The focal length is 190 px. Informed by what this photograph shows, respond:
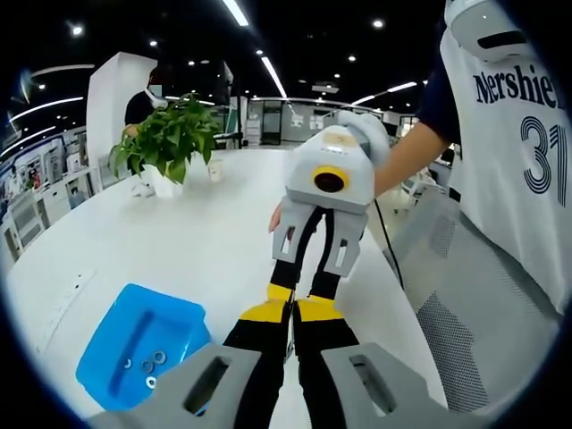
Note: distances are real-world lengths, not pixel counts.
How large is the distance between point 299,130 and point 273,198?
5677 millimetres

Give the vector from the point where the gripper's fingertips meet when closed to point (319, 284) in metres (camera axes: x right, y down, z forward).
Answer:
(0.022, 0.000, 0.033)

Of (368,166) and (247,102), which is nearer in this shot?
(368,166)

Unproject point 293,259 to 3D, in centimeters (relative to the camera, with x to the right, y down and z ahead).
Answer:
(0.4, 3.9, 16.1)

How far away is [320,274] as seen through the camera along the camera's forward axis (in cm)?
15.2

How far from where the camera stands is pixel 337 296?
0.252m

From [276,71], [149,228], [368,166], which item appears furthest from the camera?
[276,71]

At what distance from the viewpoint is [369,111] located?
5.164 m

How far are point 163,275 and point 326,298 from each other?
0.269 meters

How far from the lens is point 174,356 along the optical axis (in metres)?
0.138

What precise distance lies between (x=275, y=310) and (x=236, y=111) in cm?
184.6

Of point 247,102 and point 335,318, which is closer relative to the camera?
point 335,318

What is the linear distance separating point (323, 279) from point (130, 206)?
0.673 metres

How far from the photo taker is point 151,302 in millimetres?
171

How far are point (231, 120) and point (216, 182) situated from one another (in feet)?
3.782

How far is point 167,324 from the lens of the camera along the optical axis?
17.5 centimetres

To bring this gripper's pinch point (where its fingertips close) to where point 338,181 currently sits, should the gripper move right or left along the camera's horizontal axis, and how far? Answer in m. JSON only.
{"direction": "right", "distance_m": 0.032}

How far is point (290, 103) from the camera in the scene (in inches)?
205.41

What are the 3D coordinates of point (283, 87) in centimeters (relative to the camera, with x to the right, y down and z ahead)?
(-16.0, -395.8, 487.1)

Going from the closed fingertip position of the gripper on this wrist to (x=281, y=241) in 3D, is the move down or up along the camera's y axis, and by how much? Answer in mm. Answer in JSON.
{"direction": "up", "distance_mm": 34}

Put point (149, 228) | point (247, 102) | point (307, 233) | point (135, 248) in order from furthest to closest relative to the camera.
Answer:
point (247, 102)
point (149, 228)
point (135, 248)
point (307, 233)

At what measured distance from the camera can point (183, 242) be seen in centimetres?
34.2

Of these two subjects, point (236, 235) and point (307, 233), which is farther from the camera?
point (236, 235)

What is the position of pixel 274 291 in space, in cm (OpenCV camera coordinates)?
(-1.2, 6.5, 14.9)

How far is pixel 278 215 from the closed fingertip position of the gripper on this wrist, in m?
0.092

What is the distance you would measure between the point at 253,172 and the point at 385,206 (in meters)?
2.420

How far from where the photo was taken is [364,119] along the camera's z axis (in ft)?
0.447
